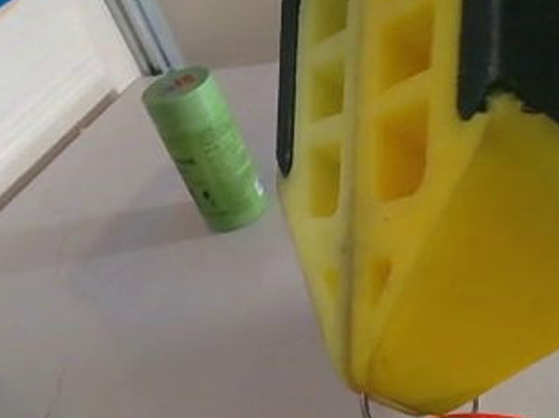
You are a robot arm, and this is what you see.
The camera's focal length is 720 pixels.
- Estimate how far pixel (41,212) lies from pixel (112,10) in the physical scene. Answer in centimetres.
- roughly 31.6cm
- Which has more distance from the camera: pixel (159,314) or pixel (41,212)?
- pixel (41,212)
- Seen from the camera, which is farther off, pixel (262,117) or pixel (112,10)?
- pixel (112,10)
